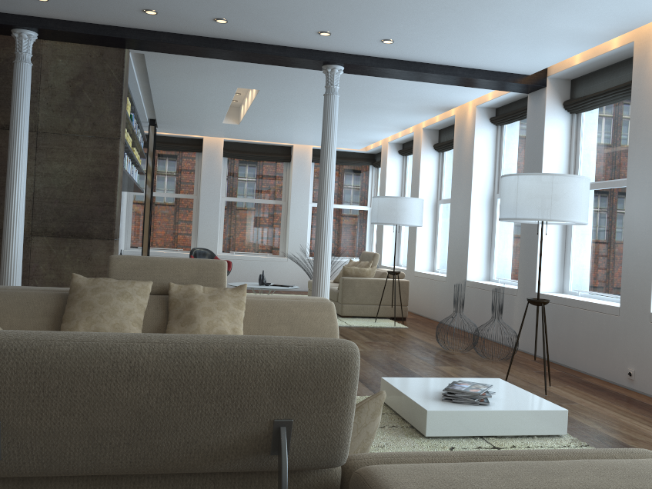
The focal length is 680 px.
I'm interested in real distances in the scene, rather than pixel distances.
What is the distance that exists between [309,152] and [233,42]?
753 centimetres

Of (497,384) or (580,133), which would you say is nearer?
(497,384)

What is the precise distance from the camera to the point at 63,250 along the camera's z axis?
22.0 feet

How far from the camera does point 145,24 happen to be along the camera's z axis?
6.24 meters

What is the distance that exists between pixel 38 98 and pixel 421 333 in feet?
16.8

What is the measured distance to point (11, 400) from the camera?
1.16m

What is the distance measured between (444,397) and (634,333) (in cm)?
244

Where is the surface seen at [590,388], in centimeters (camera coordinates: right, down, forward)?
(221, 120, 569)

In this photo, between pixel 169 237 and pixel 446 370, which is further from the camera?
pixel 169 237

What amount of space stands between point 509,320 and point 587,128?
2.31m

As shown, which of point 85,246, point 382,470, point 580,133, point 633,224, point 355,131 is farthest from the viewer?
point 355,131

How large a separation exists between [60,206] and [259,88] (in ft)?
10.3

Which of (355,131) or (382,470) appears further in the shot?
(355,131)

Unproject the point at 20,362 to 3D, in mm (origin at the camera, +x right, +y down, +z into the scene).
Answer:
(-512, 198, 1153)

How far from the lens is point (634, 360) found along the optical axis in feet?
18.7

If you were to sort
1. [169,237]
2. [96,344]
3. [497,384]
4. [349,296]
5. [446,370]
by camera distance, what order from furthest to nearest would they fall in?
[169,237] → [349,296] → [446,370] → [497,384] → [96,344]

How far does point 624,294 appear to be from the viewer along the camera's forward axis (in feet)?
19.2

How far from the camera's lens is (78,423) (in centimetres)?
119

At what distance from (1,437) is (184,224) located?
42.5ft

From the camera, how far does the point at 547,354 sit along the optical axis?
564cm

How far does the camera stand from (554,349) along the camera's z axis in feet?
22.6

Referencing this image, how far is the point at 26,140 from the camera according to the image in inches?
251

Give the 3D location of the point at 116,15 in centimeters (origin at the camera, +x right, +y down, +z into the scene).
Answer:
(-185, -202, 603)
